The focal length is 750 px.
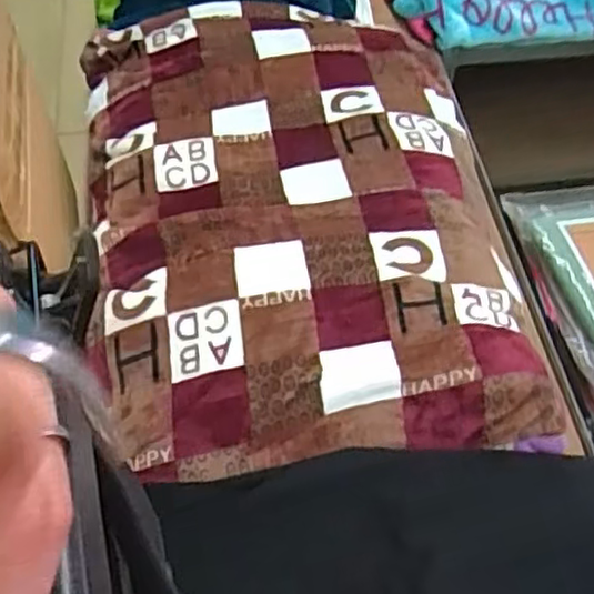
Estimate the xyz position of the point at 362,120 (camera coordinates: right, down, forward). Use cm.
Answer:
(8.7, -23.6, 98.3)

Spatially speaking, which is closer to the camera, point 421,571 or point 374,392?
point 421,571

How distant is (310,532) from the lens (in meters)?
0.689

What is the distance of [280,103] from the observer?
1036 millimetres

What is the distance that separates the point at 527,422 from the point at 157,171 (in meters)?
0.543

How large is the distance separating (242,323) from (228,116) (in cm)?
35.7

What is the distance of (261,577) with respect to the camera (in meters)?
0.675

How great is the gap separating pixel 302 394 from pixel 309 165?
331 millimetres

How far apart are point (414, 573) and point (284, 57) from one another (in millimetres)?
722

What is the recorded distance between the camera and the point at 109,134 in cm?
105.8

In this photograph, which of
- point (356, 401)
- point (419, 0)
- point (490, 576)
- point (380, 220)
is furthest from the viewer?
point (419, 0)

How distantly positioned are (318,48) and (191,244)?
0.407 meters

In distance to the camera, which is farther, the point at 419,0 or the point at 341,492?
the point at 419,0

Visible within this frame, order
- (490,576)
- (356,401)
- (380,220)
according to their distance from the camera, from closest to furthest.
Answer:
(490,576), (356,401), (380,220)

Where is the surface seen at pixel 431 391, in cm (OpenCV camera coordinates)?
(13.4, 9.4, 74.7)

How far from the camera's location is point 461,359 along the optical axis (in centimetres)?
75.5

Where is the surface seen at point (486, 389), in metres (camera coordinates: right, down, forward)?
(0.189, 0.091, 0.742)

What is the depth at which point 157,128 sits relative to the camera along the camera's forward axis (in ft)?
3.294

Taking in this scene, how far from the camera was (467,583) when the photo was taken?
2.163 ft

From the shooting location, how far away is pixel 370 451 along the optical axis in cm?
74.0

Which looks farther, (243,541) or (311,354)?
(311,354)

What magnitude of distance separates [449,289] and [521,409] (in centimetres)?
15.9

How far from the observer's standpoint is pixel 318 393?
2.460 feet
